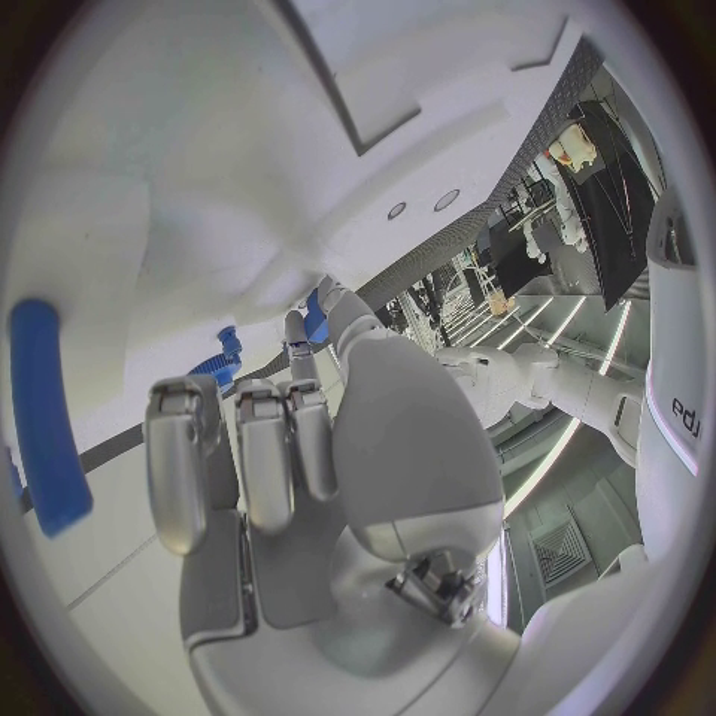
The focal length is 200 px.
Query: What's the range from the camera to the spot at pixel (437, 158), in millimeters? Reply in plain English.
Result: The camera is separated from the spot at pixel (437, 158) by 74mm.
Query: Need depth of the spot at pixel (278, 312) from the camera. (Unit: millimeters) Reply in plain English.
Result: In this image, the depth of the spot at pixel (278, 312) is roughly 161mm.
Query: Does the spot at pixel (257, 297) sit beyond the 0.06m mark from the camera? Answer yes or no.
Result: yes
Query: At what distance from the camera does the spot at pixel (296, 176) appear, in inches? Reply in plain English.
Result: Relative to the camera, the spot at pixel (296, 176) sits at a depth of 2.3in.
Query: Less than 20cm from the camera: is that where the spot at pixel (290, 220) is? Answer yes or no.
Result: yes
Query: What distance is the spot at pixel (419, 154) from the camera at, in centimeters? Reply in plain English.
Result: In camera coordinates, the spot at pixel (419, 154) has a depth of 7.1cm.
